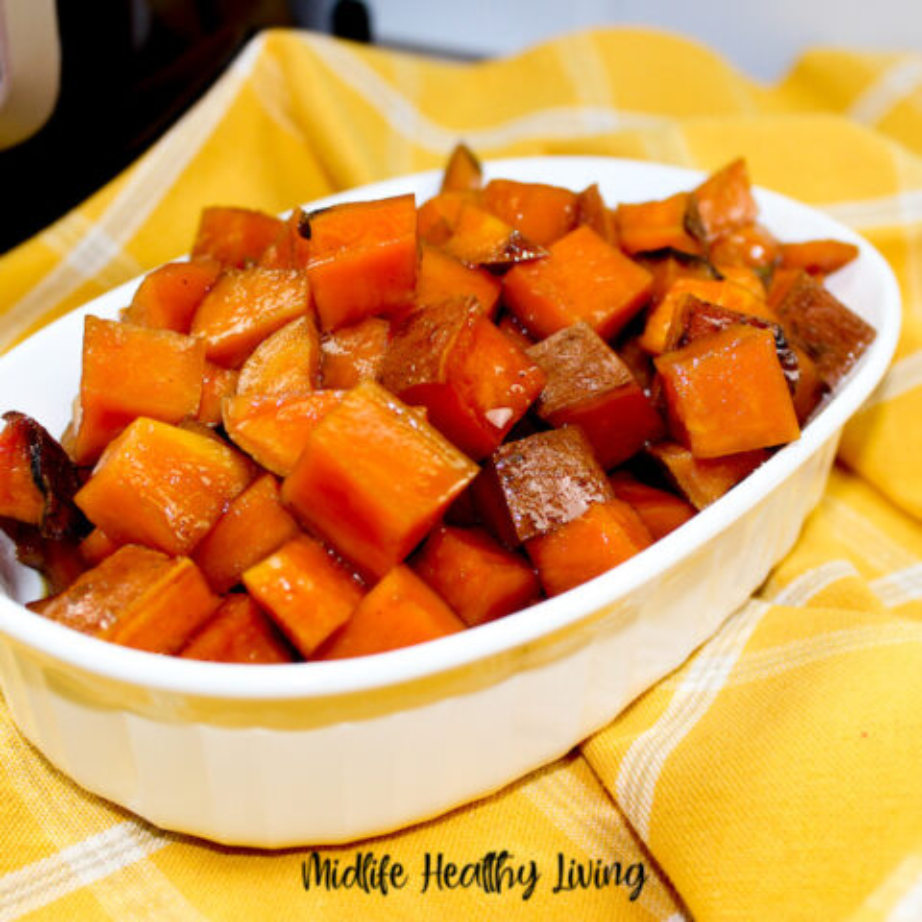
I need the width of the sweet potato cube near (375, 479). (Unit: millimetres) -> 26 mm.
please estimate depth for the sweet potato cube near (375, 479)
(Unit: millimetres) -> 297 mm.
